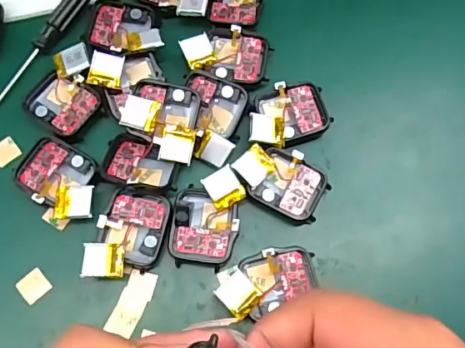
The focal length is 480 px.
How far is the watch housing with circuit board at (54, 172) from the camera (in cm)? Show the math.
Opposite edges: (76, 148), (32, 200)
Actual size ≈ 4.1 cm
Size in pixels = √((76 - 32)² + (200 - 148)²) = 68 px
Distance from the camera = focal length × actual size / size in pixels = 480 × 4.1 / 68 = 28.9 cm
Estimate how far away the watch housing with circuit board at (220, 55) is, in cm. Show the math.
Opposite edges: (178, 42), (266, 67)
Actual size ≈ 6.0 cm
Size in pixels = √((266 - 178)² + (67 - 42)²) = 91 px
Distance from the camera = focal length × actual size / size in pixels = 480 × 6.0 / 91 = 31.6 cm
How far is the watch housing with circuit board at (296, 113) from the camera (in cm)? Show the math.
Opposite edges: (275, 83), (320, 135)
Actual size ≈ 4.3 cm
Size in pixels = √((320 - 275)² + (135 - 83)²) = 69 px
Distance from the camera = focal length × actual size / size in pixels = 480 × 4.3 / 69 = 29.9 cm
